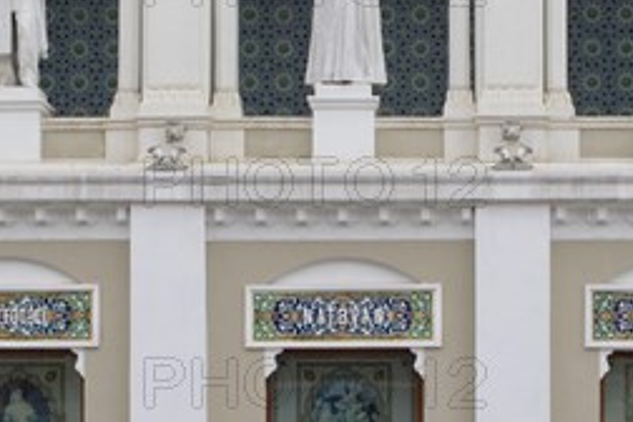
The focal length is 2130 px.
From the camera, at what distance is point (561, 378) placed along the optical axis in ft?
73.1

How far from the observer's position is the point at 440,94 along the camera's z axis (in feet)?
84.7

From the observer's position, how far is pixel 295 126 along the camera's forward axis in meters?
22.8

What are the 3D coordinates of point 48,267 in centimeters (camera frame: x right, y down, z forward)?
(-281, 59, 2252)

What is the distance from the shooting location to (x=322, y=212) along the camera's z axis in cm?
2228

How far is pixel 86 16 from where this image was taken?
26.1 m

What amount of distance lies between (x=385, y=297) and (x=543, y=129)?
244 centimetres

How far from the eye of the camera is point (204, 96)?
74.3 ft

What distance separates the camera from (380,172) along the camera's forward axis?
22.2 m

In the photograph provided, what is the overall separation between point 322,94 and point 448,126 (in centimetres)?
138

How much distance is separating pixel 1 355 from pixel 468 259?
5.07 meters

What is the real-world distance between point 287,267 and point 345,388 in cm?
148

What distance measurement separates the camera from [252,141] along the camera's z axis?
74.9 feet

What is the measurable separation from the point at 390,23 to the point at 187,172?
15.5 ft

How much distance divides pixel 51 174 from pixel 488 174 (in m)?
4.53

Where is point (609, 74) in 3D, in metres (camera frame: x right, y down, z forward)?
(3.55, -1.66, 25.82)

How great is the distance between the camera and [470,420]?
22.2m

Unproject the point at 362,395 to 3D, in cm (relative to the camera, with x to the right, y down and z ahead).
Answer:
(50, 197, 2273)
